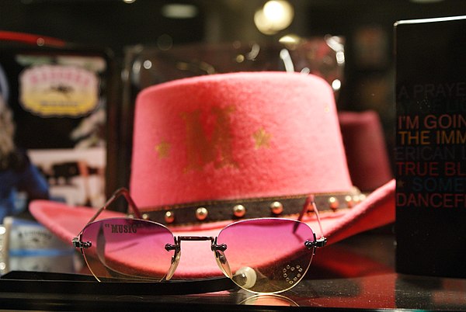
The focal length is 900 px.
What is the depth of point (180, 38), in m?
0.874
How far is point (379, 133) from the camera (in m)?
0.797
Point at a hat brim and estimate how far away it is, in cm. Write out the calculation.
Position in the image: (200, 251)
Edge pixels: (42, 223), (393, 220)
Size in the image = sqrt((393 - 42)^2 + (223 - 220)^2) = 351 px
Real size ≈ 23.9 cm
Depth = focal length * real size / size in the image = 900 * 23.9 / 351 = 61.3 cm
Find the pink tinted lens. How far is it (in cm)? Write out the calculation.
Position in the image: (267, 253)
Edge pixels: (224, 251), (312, 254)
Size in the image = sqrt((312 - 224)^2 + (254 - 251)^2) = 88 px
Real size ≈ 5.4 cm
Depth = focal length * real size / size in the image = 900 * 5.4 / 88 = 55.2 cm
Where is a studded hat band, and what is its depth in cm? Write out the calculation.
Position in the image: (246, 209)
Edge pixels: (144, 216), (363, 199)
Size in the image = sqrt((363 - 144)^2 + (216 - 199)^2) = 220 px
Real size ≈ 15.2 cm
Depth = focal length * real size / size in the image = 900 * 15.2 / 220 = 62.2 cm
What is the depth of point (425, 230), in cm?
57.7
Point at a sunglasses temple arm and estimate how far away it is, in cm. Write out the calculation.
Position in the image: (113, 199)
Edge pixels: (81, 230), (132, 199)
Size in the image = sqrt((132 - 81)^2 + (230 - 199)^2) = 60 px
Real size ≈ 4.5 cm
Depth = focal length * real size / size in the image = 900 * 4.5 / 60 = 67.5 cm
